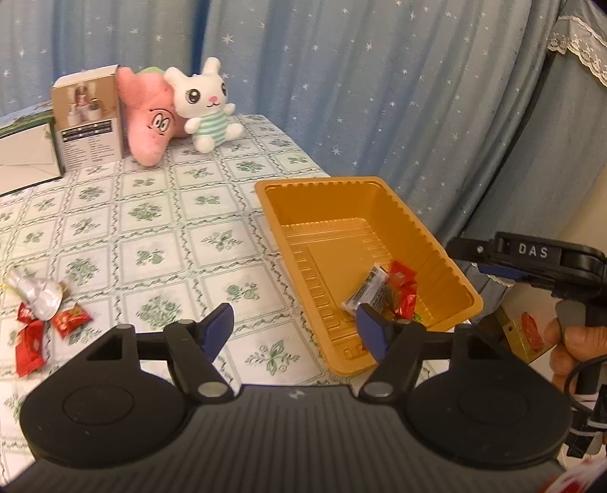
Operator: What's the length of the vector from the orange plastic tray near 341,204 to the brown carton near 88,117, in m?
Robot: Approximately 0.503 m
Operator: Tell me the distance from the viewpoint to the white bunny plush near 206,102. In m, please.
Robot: Approximately 0.485 m
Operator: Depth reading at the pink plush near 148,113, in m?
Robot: Approximately 0.468 m
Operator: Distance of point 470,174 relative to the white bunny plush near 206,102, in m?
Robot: Approximately 1.083 m
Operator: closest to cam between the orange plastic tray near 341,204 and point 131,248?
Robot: Point 131,248
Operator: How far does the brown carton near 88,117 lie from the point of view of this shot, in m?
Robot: Approximately 0.396 m
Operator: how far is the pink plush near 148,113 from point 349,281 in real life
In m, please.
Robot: Approximately 0.486 m
